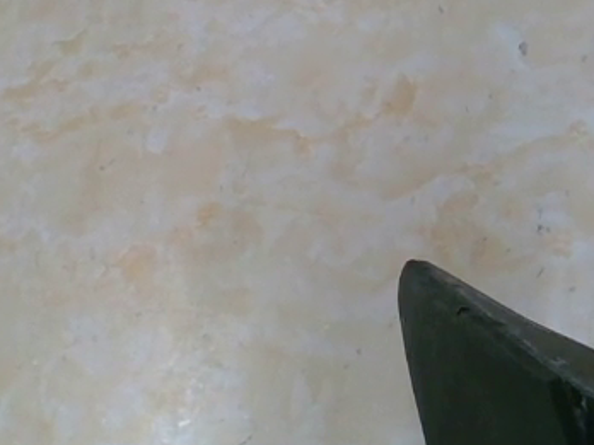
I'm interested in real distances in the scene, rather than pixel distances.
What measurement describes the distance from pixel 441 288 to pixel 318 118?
0.808 feet

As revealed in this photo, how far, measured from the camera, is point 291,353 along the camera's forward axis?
0.347 metres

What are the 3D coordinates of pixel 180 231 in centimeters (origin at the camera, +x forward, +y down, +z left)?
(38.4, 0.4, 6.2)

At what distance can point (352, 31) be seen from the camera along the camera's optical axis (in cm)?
37.4

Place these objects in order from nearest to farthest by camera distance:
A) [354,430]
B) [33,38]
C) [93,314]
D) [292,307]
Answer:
[354,430]
[292,307]
[93,314]
[33,38]

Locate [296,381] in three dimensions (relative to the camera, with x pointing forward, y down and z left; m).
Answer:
(0.343, 0.072, 0.002)

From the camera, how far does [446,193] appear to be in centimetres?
33.9

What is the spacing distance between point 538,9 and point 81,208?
0.257 metres

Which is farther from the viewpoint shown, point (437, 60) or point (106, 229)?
point (106, 229)

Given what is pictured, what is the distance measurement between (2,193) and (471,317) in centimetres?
38.0

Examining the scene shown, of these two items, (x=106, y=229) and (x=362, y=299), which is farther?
(x=106, y=229)

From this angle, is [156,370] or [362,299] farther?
[156,370]

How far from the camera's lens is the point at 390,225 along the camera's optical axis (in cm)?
34.4

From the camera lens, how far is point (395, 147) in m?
0.352

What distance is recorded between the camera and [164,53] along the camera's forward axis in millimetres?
414

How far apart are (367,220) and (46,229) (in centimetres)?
18.9

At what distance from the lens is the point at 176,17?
41.8 cm

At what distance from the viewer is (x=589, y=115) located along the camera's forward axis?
0.324 metres

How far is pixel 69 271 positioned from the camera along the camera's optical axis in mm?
403

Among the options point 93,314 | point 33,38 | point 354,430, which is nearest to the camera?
point 354,430

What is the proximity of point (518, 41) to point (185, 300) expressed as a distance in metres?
0.200

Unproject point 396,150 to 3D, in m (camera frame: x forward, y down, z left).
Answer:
(0.351, -0.034, -0.045)

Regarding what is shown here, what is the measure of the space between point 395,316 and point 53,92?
0.250 meters
